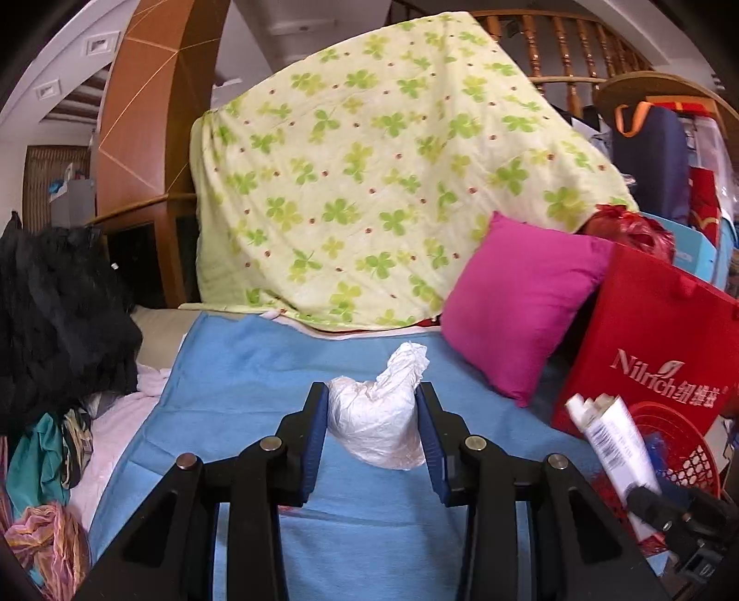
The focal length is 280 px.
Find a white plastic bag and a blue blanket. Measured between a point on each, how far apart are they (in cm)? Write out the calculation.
White plastic bag: pixel (373, 418), depth ≈ 10.7 cm
Blue blanket: pixel (373, 535), depth ≈ 26.8 cm
Gap across the image ≈ 22.3 cm
Depth gap = 26.8 - 10.7 = 16.1 cm
Straight-line distance = √(gap across the image² + depth gap²) = √(22.3² + 16.1²) = 27.5 cm
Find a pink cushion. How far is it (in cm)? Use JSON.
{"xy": [517, 297], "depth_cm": 49.9}
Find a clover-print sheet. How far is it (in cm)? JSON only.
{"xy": [350, 184], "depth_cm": 91.7}
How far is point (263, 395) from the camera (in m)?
0.522
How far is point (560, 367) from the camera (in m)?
0.584
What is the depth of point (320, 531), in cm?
27.1
